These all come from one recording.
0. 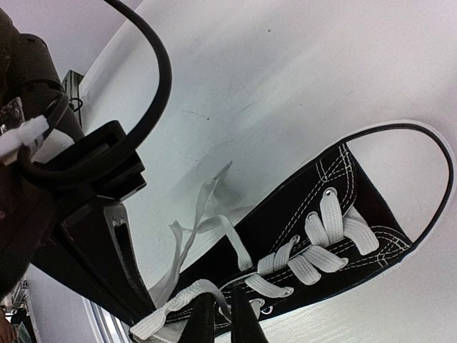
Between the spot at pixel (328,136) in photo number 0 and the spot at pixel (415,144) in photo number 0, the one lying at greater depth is the spot at pixel (328,136) in photo number 0.
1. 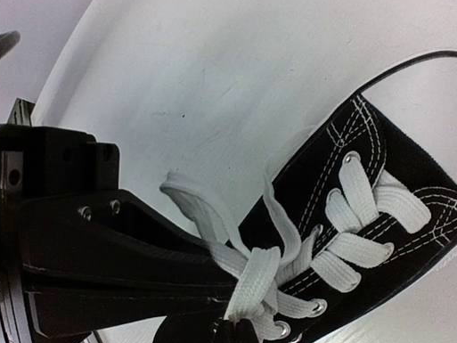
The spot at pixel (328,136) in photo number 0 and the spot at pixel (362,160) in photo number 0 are 0.054 m apart.
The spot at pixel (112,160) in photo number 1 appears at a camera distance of 0.141 m.
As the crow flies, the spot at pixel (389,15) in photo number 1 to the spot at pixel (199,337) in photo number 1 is 0.215 m.
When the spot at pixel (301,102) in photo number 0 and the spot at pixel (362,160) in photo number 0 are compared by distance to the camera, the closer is the spot at pixel (362,160) in photo number 0.
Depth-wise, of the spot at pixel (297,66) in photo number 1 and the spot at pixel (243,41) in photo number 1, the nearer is the spot at pixel (297,66) in photo number 1.
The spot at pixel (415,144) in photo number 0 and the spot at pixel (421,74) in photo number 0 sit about 0.081 m from each other.
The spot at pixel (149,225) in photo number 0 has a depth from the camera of 0.260 m.
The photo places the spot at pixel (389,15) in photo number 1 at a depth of 0.153 m.
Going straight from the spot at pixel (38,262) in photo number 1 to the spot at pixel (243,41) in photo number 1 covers 0.196 m.
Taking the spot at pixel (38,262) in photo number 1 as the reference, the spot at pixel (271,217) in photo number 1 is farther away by 0.061 m.
